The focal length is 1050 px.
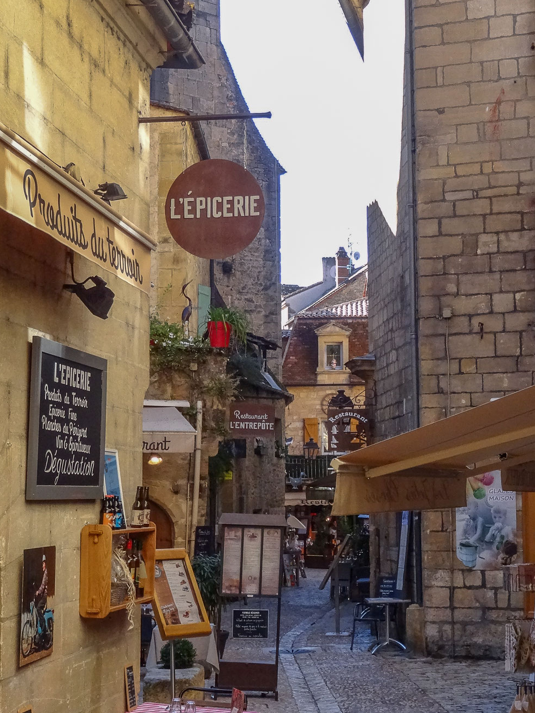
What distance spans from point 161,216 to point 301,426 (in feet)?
83.9

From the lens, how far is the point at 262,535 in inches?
434

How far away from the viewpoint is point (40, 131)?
5266 mm

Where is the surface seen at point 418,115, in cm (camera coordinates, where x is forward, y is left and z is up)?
(1358, -196, 311)

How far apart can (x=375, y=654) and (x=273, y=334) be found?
1534 centimetres

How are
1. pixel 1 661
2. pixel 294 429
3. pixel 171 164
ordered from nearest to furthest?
pixel 1 661
pixel 171 164
pixel 294 429

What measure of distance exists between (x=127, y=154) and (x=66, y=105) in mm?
1074

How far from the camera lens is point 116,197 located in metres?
5.89

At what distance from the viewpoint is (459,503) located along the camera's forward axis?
22.0 ft

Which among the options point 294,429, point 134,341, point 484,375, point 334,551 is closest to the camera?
point 134,341

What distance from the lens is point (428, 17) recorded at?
13.6 meters

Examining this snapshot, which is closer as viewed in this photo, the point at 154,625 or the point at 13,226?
the point at 13,226

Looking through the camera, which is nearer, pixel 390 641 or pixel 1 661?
pixel 1 661

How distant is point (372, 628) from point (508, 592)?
3.28 m

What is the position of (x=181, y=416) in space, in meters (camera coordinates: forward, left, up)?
(11.49, 0.94, -0.66)

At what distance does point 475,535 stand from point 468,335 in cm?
251

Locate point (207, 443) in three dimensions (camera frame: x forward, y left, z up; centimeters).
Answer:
(1418, 81, -118)

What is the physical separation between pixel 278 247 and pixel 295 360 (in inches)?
537

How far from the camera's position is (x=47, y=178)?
13.9ft

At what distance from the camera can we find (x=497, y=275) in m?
13.2

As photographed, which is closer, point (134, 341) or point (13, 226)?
point (13, 226)

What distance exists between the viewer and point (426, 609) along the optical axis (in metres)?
13.0

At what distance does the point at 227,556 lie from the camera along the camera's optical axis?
1099 cm
